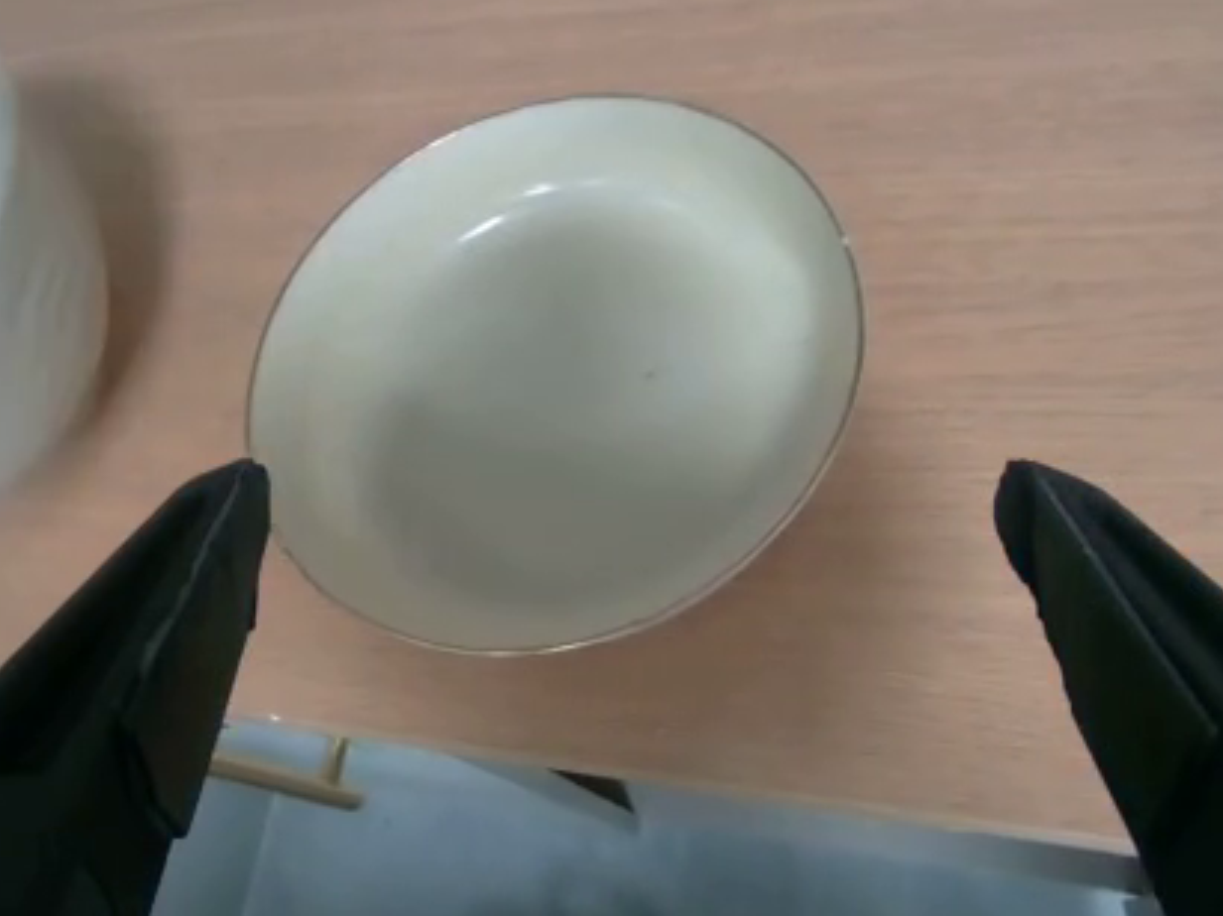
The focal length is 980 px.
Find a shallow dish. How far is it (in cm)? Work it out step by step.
Pixel: (557, 361)
Edges: (254, 376), (858, 376)
Apparent size = 858 - 254 = 604 px
Physical size: about 15.4 cm
Depth = focal length * physical size / apparent size = 980 * 15.4 / 604 = 25.0 cm
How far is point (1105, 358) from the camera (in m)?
0.224
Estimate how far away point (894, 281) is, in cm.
24.8
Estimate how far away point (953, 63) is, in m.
0.272
